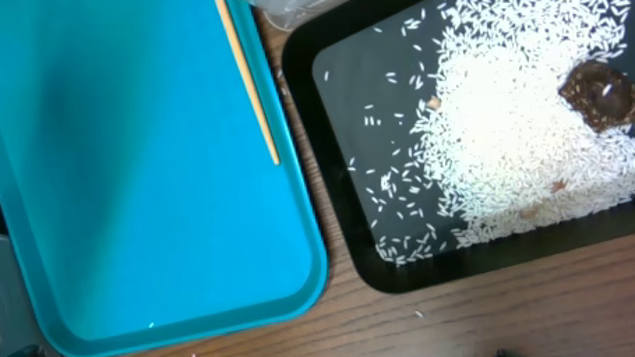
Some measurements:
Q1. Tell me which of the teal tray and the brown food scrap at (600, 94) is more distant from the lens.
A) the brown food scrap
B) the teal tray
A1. B

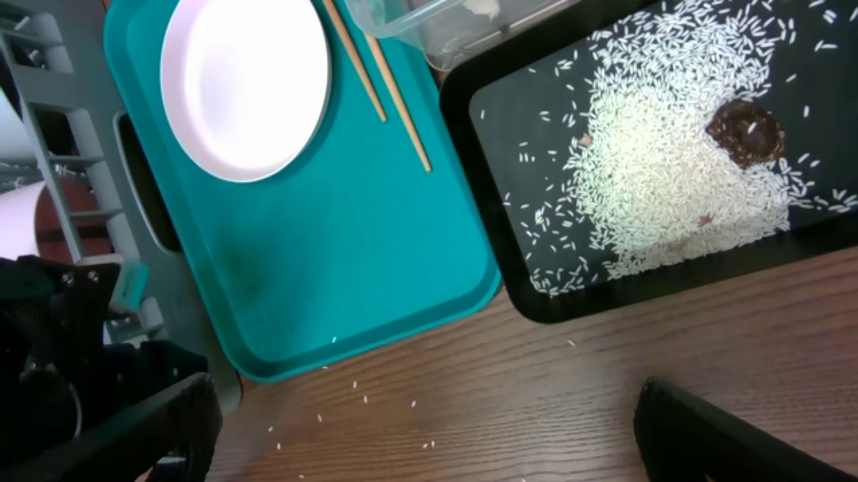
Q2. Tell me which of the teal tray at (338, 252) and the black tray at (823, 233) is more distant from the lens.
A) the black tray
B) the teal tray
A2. B

